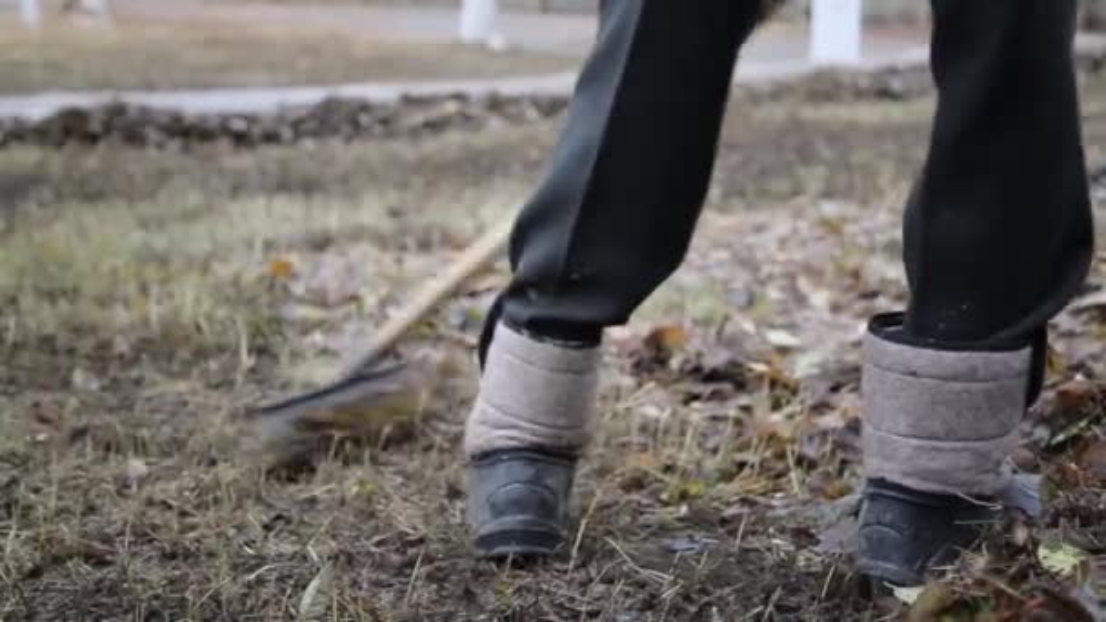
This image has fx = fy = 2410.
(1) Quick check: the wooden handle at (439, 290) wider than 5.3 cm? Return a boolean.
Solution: false
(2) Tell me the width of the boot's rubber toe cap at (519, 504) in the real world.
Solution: 11 cm
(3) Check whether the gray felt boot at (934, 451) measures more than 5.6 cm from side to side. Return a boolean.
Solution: true
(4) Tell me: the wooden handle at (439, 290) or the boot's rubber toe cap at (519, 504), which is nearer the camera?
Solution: the boot's rubber toe cap
